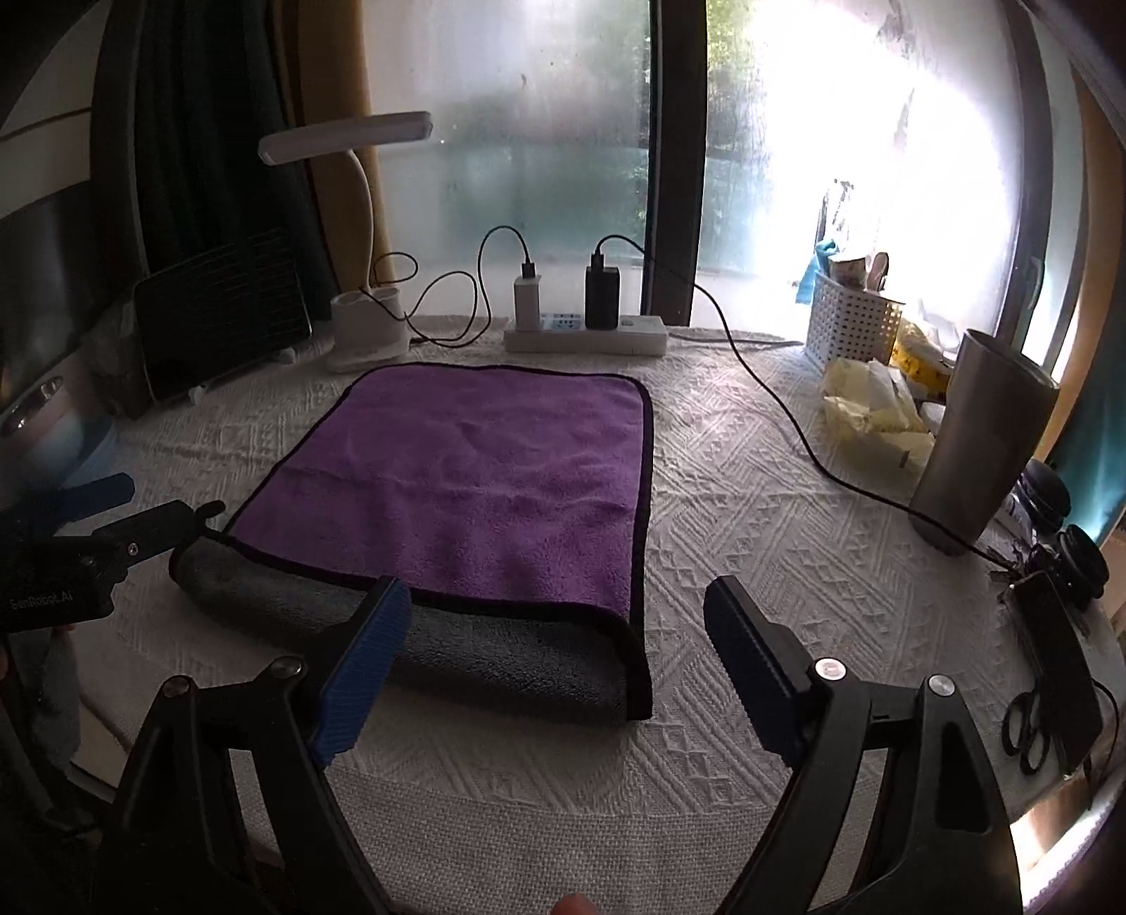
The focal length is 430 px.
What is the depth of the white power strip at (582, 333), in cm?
49.4
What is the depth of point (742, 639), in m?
0.088
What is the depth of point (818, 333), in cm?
46.0
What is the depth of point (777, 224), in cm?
54.3
